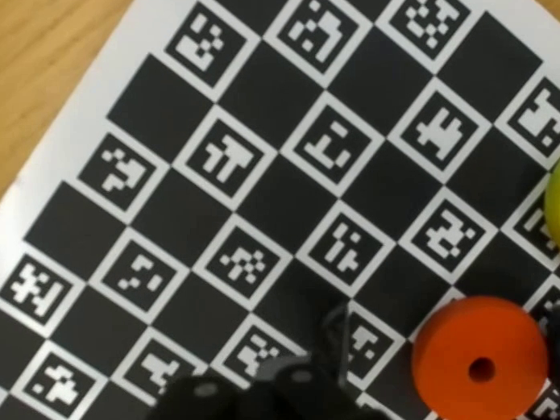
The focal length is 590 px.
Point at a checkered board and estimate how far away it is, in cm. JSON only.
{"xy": [284, 198], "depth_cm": 15.7}
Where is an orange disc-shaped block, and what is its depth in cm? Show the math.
Pixel: (458, 354)
Opposite edges: (412, 362), (547, 362)
Span in the image = 547 − 412 = 135 px
True span ≈ 3.6 cm
Distance from the camera = focal length × true span / span in the image = 590 × 3.6 / 135 = 15.7 cm
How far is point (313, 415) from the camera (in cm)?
11.1
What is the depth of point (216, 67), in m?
0.149
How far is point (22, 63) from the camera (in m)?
0.159
